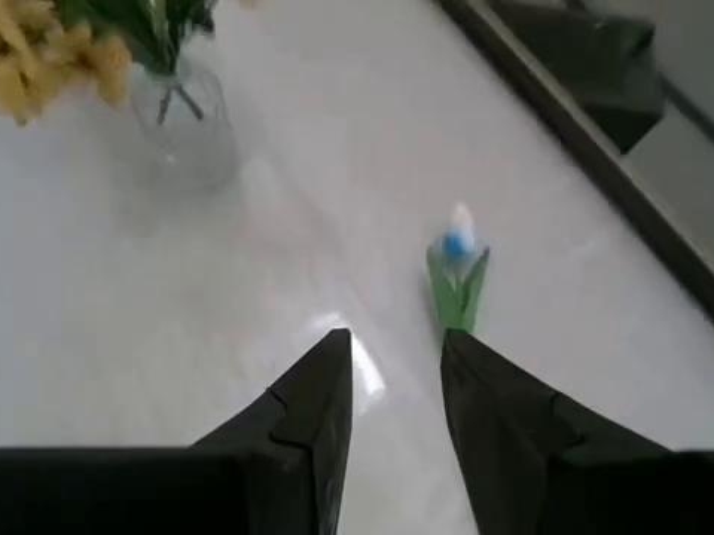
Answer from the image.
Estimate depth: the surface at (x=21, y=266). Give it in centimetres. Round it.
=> 36 cm.
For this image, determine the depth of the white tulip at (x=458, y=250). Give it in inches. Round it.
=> 15 in.
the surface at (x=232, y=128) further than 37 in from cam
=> No.
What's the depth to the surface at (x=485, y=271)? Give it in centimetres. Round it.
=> 39 cm.
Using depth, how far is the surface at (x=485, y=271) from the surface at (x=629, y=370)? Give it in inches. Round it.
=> 5 in.
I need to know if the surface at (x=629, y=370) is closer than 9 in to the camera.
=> No.
